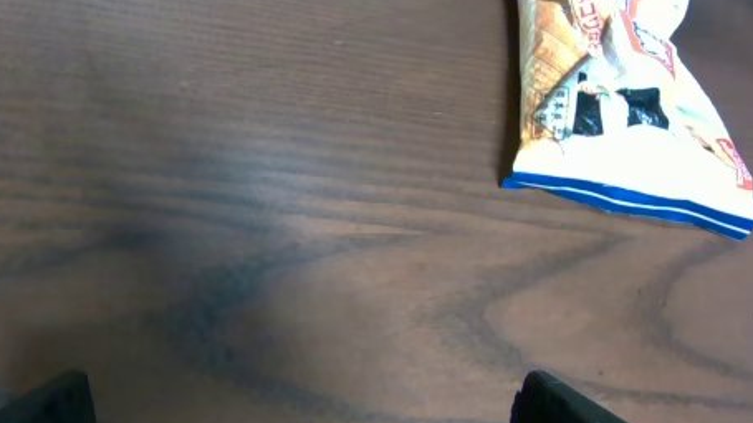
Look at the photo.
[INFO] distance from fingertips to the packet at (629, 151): 23.0 centimetres
